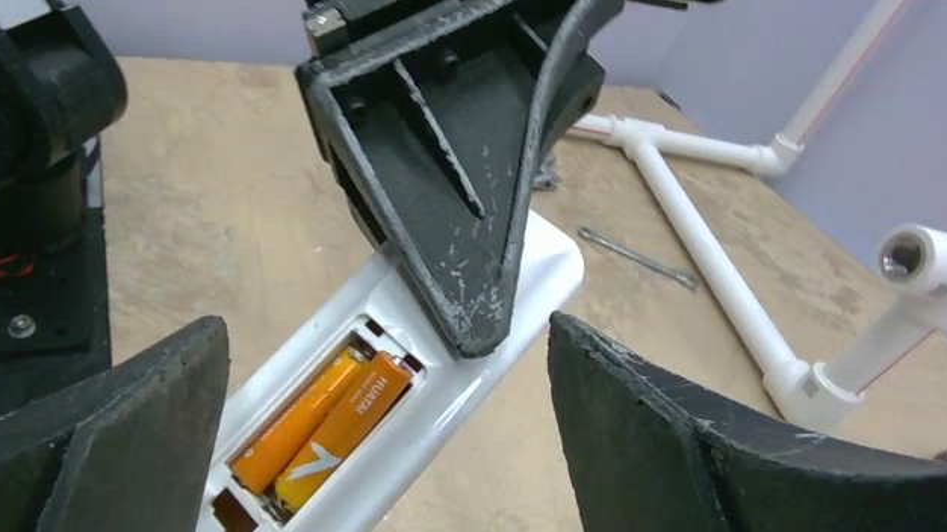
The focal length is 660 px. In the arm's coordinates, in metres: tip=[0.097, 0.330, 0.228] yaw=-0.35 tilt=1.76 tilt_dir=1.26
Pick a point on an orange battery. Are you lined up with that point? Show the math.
Orange battery: at (257, 466)
Where the gripper would land if lowered vertically: (369, 389)
Offset right in the image ≈ -0.023 m
Offset up in the image ≈ -0.013 m
Image right, in the arm's axes = (cos(yaw), sin(yaw)) = (cos(-0.35), sin(-0.35)) = (0.939, -0.343)
Image up, in the arm's axes = (-sin(yaw), cos(yaw)) = (0.343, 0.939)
Move = offset right × image right + offset up × image up = -0.023 × (0.939, -0.343) + (-0.013) × (0.343, 0.939) = (-0.026, -0.004) m
Target = tip + move = (0.097, 0.330) + (-0.026, -0.004) = (0.071, 0.326) m
Distance to move = √((-0.026)² + (-0.004)²) = 0.026 m
Lined up (within 0.02 m)? 0.026 ≥ 0.02, so no
